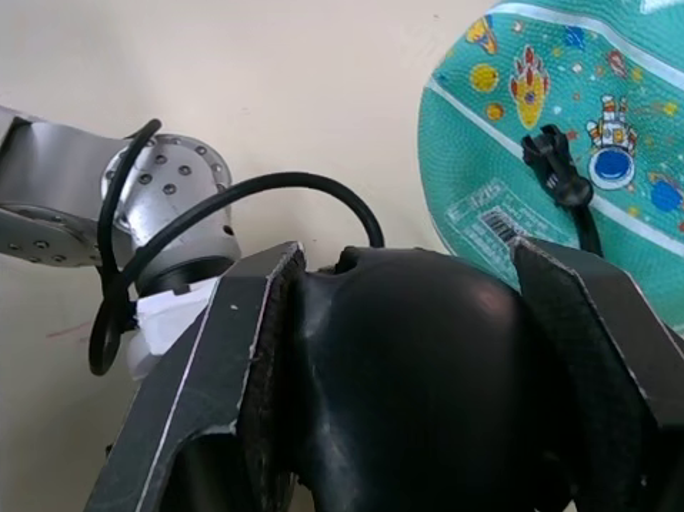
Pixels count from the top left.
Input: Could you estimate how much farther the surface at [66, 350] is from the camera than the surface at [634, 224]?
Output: approx. 5.9 cm
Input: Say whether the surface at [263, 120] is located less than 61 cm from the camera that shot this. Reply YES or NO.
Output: YES
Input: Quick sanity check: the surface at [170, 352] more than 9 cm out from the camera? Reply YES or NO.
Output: NO
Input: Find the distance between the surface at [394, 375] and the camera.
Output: approx. 7.0 cm
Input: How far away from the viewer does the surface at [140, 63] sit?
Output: approx. 47.7 cm
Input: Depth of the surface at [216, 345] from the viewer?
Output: approx. 6.7 cm
